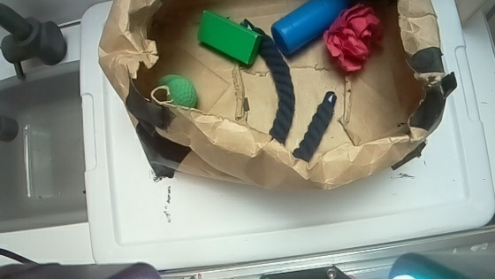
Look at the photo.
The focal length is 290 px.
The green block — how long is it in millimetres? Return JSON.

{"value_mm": 65}

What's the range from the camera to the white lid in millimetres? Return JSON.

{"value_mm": 301}

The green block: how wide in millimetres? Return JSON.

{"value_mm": 31}

